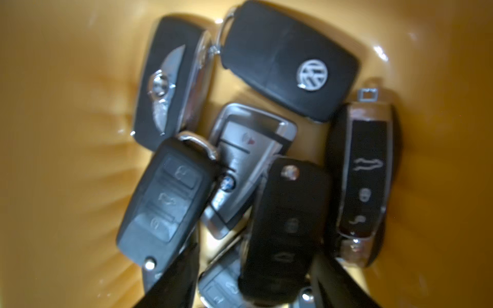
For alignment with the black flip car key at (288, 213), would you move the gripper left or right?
Right.

